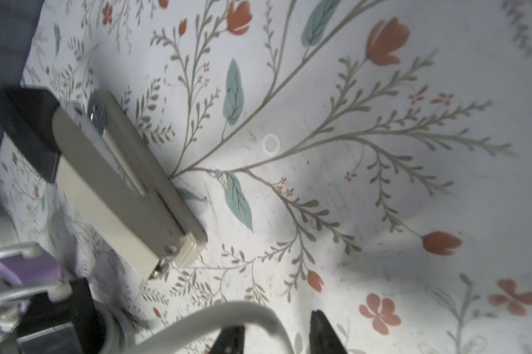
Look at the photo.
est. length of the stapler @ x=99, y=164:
14cm
